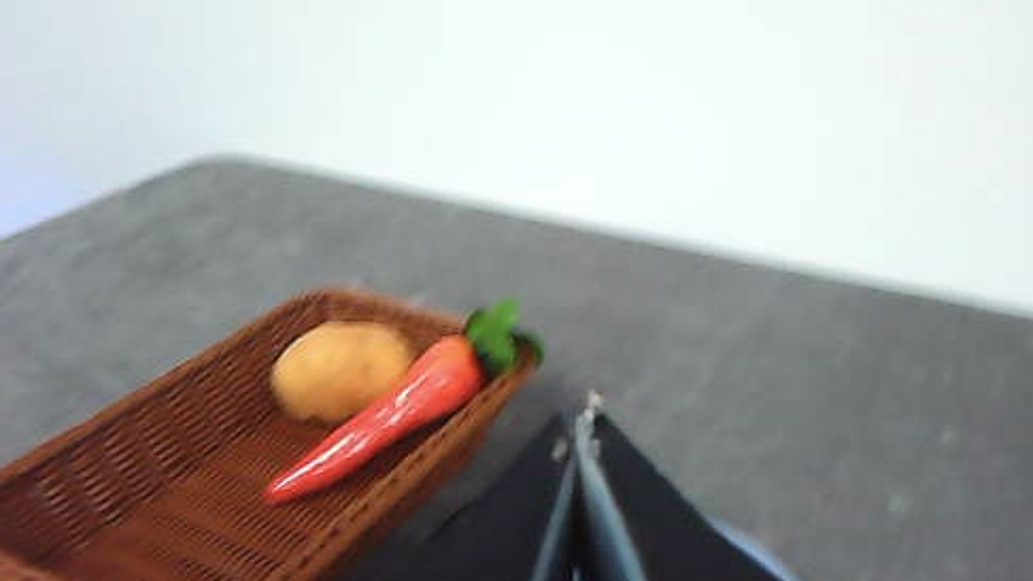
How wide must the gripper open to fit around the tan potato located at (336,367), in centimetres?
Approx. 8.4 cm.
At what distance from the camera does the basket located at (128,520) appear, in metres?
Approx. 0.548 m.
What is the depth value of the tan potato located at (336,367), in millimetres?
Approx. 594 mm.
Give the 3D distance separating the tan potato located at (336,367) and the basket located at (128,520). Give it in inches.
Approx. 5.6 in.
